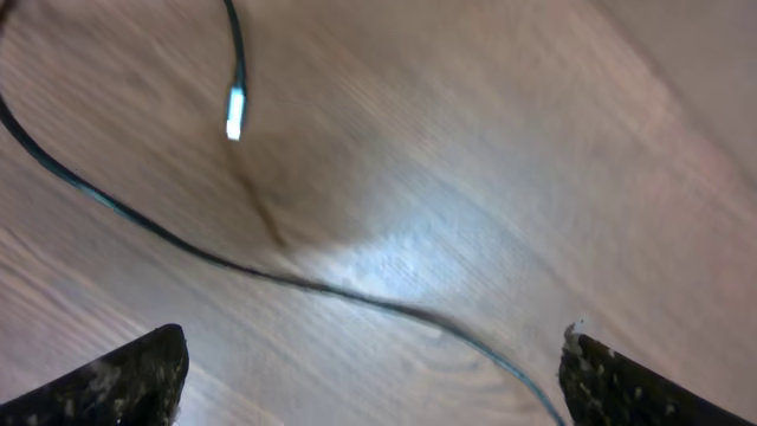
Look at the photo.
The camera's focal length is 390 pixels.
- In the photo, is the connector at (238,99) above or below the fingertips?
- In the photo, the connector at (238,99) is above the fingertips.
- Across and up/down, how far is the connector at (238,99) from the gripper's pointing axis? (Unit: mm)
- Move the gripper 92 millimetres left and 29 millimetres up.
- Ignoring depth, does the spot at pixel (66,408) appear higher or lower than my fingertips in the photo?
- In the photo, the spot at pixel (66,408) appears lower than the fingertips.
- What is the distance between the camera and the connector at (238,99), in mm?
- Looks like 249 millimetres.
